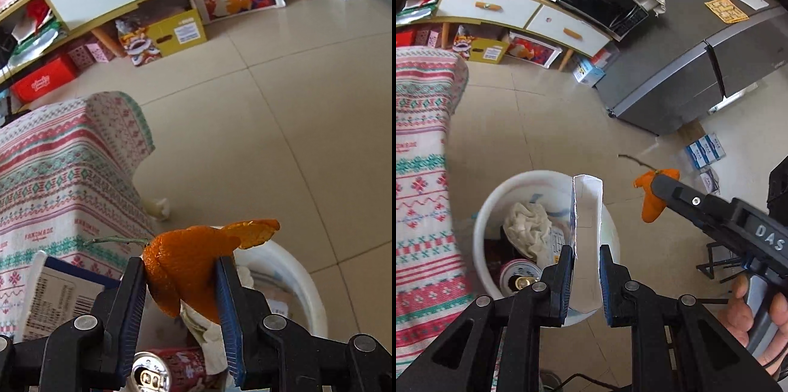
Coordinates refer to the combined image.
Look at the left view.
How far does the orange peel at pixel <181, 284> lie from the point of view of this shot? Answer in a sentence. The photo places the orange peel at pixel <181, 284> at a depth of 0.093 m.
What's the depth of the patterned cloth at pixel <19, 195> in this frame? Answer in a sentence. In camera coordinates, the patterned cloth at pixel <19, 195> has a depth of 0.333 m.
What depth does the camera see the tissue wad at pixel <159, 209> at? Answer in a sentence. From the viewpoint of this photo, the tissue wad at pixel <159, 209> is 0.600 m away.
